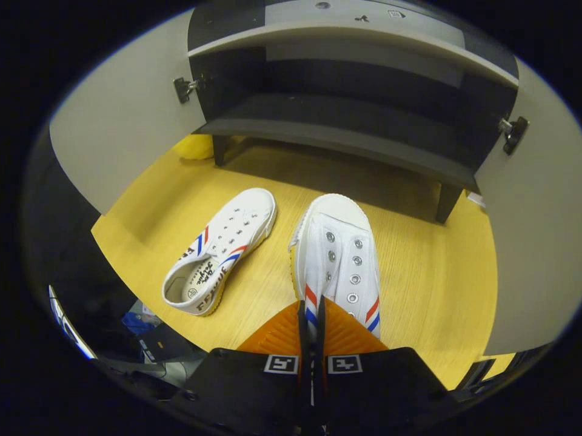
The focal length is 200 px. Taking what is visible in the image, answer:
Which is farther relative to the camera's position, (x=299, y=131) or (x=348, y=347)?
(x=299, y=131)

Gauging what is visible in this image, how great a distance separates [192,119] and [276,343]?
0.36m

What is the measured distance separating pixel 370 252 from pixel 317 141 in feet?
0.54

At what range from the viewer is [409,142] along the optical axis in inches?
8.31

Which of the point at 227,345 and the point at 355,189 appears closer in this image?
the point at 227,345

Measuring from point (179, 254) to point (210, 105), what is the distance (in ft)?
0.97

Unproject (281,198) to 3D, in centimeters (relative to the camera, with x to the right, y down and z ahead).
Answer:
(-1.6, -3.6, 31.3)

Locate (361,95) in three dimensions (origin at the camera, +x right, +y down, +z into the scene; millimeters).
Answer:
(145, -313, 329)

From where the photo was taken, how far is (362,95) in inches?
12.88

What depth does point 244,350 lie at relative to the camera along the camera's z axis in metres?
0.08

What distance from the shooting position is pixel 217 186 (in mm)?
348

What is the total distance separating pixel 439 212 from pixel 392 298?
0.586ft

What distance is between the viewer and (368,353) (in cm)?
6.1

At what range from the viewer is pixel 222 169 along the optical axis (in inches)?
14.92

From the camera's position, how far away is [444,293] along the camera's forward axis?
18.6cm

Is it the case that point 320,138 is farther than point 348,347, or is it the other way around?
point 320,138

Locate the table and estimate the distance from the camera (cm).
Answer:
[438, 272], 20.6 cm

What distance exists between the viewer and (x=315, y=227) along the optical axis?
15.4 centimetres

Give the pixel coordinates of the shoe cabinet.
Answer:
[342, 131]
